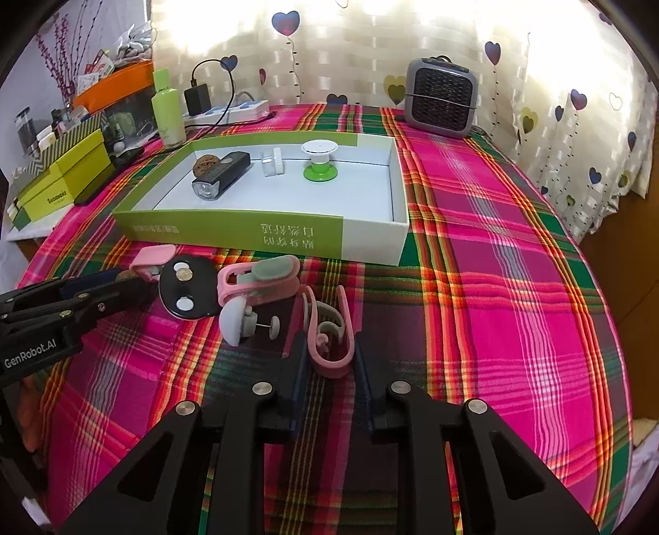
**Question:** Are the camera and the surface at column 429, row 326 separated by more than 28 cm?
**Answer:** No

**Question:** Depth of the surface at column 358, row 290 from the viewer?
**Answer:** It's roughly 14.9 cm from the lens.

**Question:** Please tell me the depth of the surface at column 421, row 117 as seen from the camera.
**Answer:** Maybe 32.8 cm.

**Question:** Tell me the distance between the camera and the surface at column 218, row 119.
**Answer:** That's 38.5 cm.

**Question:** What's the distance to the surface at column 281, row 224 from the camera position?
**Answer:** 14.7 cm.

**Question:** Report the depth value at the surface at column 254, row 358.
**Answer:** It's 12.4 cm away.

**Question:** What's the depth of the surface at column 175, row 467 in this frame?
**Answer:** 4.0 cm, roughly.

